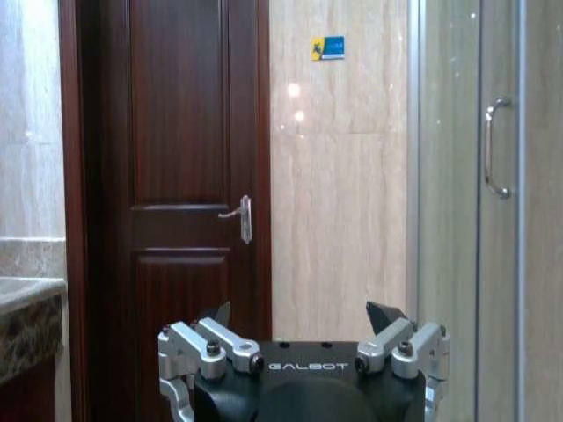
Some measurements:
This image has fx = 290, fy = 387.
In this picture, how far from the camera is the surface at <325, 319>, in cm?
108.7
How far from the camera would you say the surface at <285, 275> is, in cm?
109.5
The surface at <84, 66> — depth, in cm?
114.1
